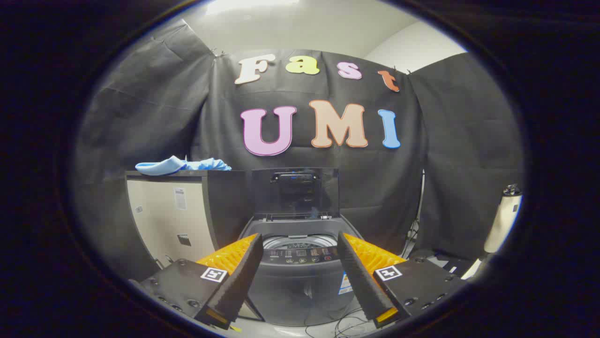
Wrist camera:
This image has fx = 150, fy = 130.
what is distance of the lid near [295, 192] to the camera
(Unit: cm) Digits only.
59.1
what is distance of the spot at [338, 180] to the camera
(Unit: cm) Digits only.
59.6
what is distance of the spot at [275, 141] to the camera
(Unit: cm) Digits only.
76.6
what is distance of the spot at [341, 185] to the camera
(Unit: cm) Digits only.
81.0
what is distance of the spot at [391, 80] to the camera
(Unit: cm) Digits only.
83.2
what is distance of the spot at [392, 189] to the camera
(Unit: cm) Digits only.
84.4
